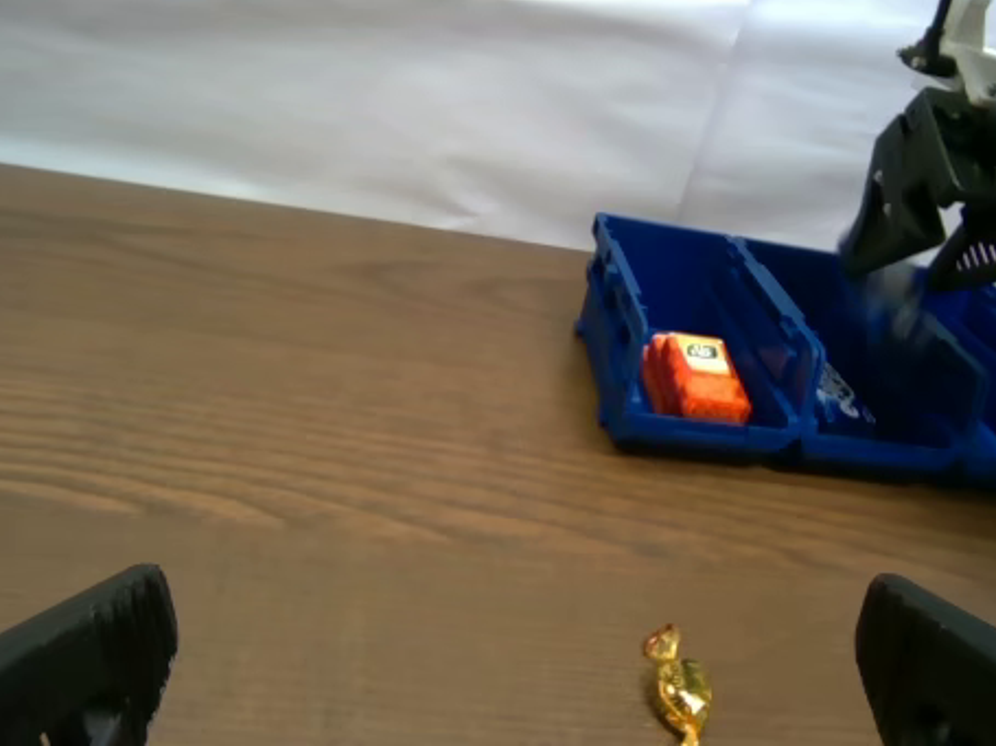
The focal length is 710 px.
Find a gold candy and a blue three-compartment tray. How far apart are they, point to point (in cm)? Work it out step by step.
Gold candy: at (679, 677), depth ≈ 27.3 cm
Blue three-compartment tray: at (966, 405), depth ≈ 39.3 cm
Offset in the image plane ≈ 21.3 cm
Depth offset = 39.3 - 27.3 = 12.0 cm
Total distance = √(offset in the image plane² + depth offset²) = √(21.3² + 12.0²) = 24.4 cm
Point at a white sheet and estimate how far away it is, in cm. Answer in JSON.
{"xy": [495, 97], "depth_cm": 54.9}
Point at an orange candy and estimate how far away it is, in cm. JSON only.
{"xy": [695, 386], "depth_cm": 38.8}
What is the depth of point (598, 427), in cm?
41.8
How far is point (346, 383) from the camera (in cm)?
41.0
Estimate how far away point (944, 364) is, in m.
0.41
